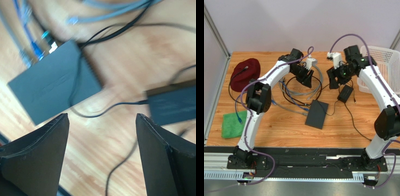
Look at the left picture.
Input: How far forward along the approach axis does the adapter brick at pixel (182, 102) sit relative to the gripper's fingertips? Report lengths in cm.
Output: Approx. 8.8 centimetres.
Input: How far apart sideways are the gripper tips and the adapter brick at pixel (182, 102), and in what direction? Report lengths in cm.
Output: 12.6 centimetres right.
